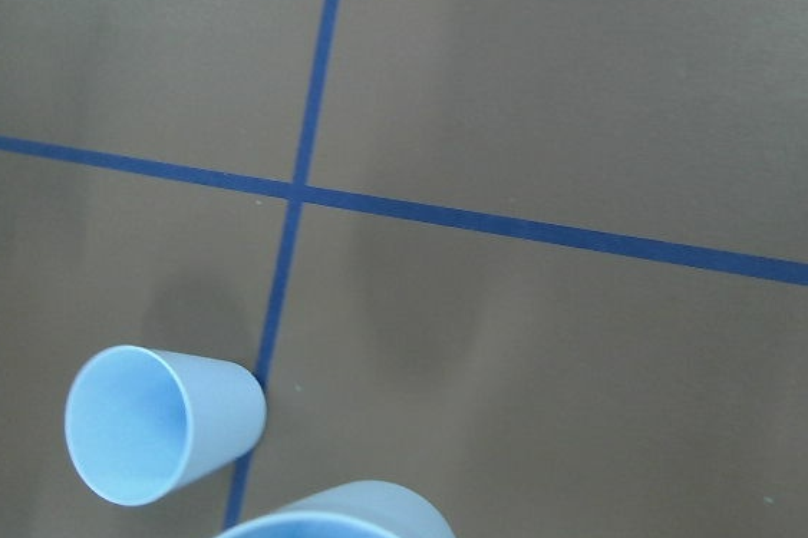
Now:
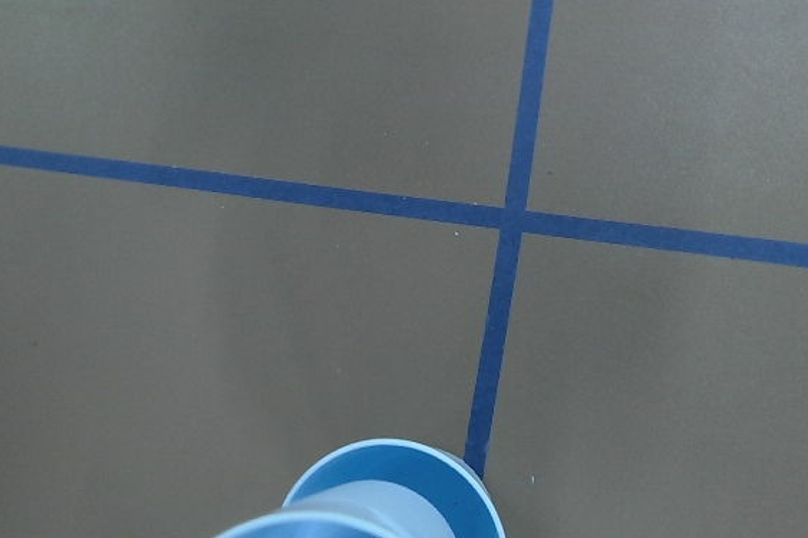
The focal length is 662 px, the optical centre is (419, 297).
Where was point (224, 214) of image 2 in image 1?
[111, 186]
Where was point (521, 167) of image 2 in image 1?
[305, 151]
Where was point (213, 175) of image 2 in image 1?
[104, 157]
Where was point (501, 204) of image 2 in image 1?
[290, 180]
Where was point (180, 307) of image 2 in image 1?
[82, 255]
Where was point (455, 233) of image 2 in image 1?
[258, 202]
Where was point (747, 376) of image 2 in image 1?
[448, 317]
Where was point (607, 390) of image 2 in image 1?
[352, 325]
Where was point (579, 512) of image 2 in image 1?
[326, 414]
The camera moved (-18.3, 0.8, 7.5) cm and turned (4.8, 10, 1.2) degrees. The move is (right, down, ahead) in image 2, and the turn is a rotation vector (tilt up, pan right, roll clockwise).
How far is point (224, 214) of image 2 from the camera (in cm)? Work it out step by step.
Same point in image 1: (111, 186)
Lens distortion: small
Without the rotation = (111, 186) rotated by (-4.8, -10, -1.2) degrees = (-41, 242)
Disparity in x = -41 - 224 = -265 px
Pixels from centre = -41 - 419 = -460 px
Depth = (focal length × move right - pixels from centre × move ahead) / disparity = (662 × (-18.3) - (-460) × 7.5) / (-265) = (-12114.6 - (-3450)) / (-265) = -8664.6 / (-265) = 32.7 cm
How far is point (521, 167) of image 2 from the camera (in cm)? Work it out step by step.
Same point in image 1: (305, 151)
Lens distortion: small
Without the rotation = (305, 151) rotated by (-4.8, -10, -1.2) degrees = (181, 207)
Disparity in x = 181 - 521 = -340 px
Pixels from centre = 181 - 419 = -238 px
Depth = (focal length × move right - pixels from centre × move ahead) / disparity = (662 × (-18.3) - (-238) × 7.5) / (-340) = (-12114.6 - (-1785)) / (-340) = -10329.6 / (-340) = 30.4 cm
